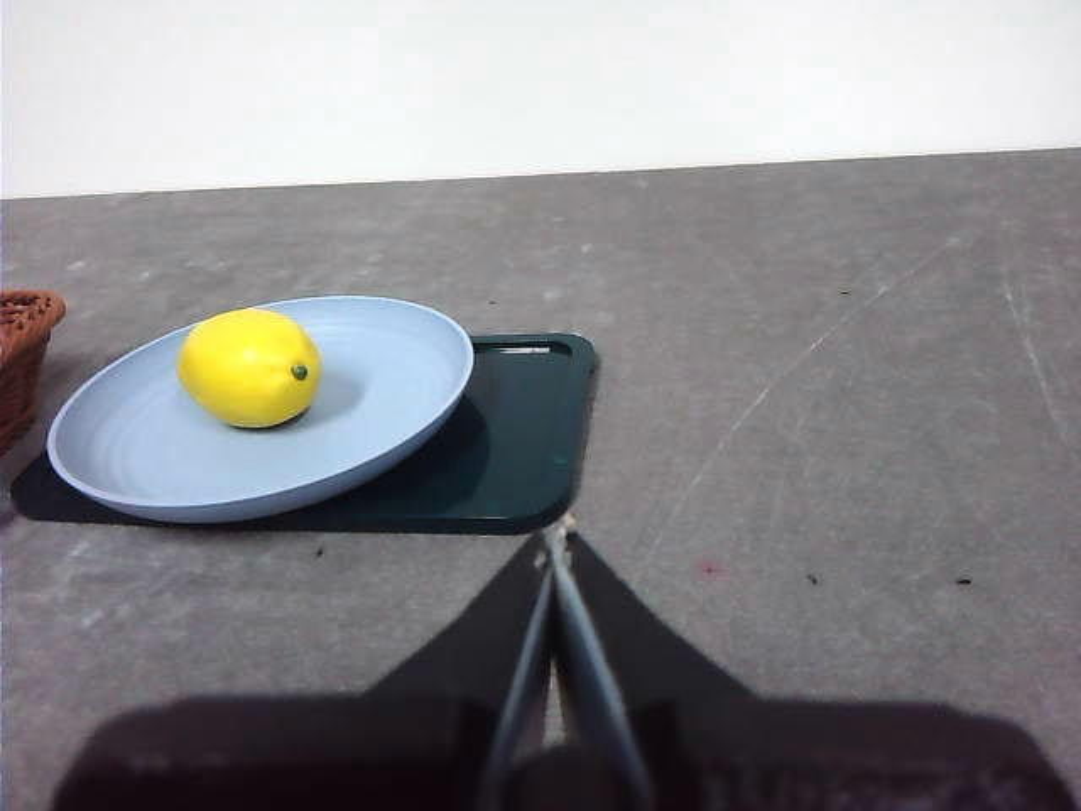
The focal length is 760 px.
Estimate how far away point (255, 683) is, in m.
0.264
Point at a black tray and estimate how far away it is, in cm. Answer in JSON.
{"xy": [497, 472], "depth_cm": 34.2}
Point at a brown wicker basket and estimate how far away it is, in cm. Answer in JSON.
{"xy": [31, 313], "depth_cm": 39.1}
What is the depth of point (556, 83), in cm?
69.5
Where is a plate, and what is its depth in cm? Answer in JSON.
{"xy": [132, 443], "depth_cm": 36.8}
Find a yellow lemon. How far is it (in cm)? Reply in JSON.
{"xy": [249, 367], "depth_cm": 34.8}
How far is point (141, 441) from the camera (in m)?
0.371
